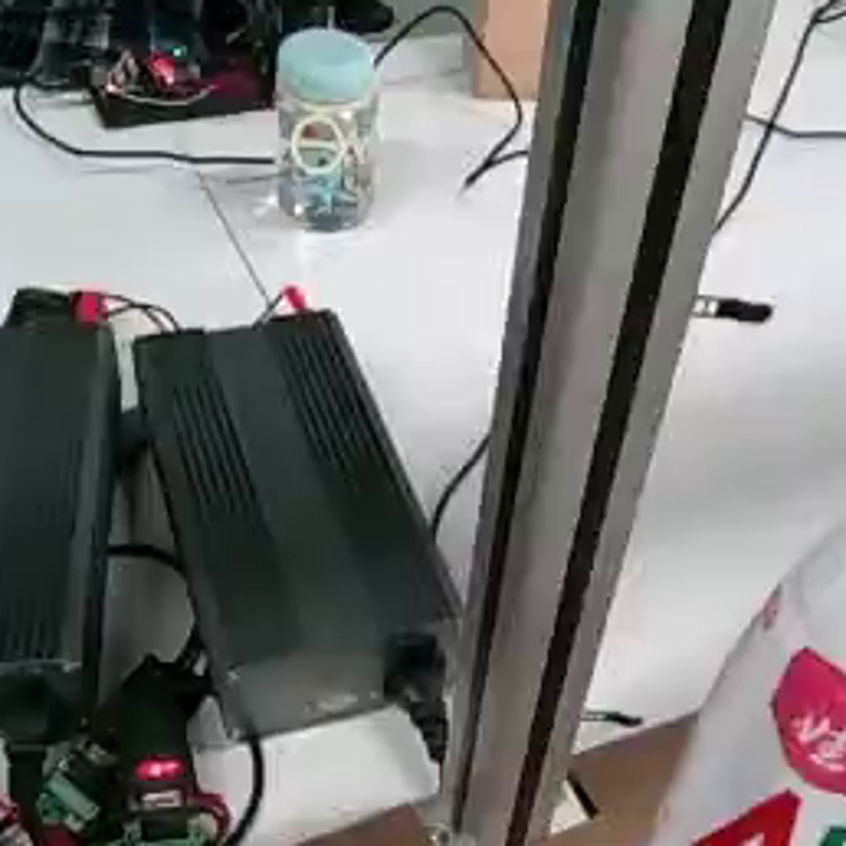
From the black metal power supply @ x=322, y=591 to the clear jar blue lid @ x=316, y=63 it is 400 millimeters.
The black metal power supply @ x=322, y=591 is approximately 118 millimeters in width.
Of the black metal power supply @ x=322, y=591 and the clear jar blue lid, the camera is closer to the black metal power supply.
